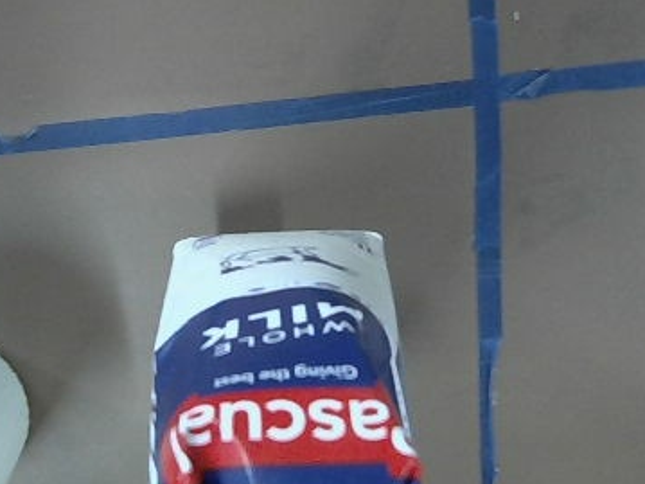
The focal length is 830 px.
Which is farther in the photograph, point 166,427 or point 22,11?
point 22,11

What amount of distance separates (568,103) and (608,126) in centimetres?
1.9

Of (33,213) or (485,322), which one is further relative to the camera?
(485,322)

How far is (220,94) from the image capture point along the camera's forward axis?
0.32 m

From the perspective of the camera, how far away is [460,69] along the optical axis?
326mm

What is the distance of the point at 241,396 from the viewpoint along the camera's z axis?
0.14 m

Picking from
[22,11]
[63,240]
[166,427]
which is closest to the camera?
[166,427]

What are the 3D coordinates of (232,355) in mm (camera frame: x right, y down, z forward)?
(-17, 22, 157)

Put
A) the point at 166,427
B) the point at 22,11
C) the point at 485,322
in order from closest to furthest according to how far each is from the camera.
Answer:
the point at 166,427
the point at 22,11
the point at 485,322

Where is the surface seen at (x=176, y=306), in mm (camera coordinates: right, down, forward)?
(-35, 16, 198)

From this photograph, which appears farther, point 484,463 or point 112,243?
point 484,463

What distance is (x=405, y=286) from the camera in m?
0.34

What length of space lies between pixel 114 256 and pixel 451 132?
0.469 feet

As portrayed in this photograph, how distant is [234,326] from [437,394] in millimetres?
206

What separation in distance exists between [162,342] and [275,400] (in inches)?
1.92

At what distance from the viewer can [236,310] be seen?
0.579 feet

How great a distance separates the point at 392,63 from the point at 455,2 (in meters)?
0.03

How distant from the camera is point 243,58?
0.32 m

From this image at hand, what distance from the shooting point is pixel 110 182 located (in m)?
0.33

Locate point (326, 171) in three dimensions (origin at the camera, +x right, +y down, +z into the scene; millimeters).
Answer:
(1, -28, 331)

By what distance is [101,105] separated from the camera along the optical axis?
31.8cm

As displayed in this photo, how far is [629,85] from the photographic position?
333 mm

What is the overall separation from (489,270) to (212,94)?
0.13 meters
